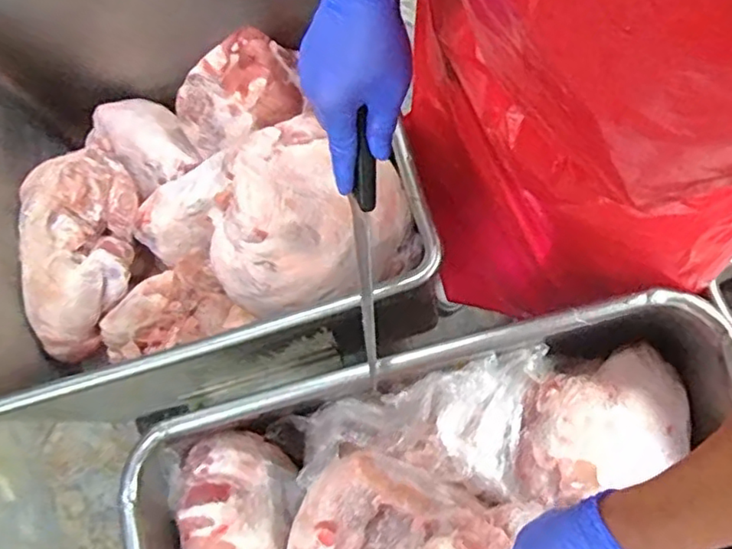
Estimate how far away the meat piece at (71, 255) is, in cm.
95.9
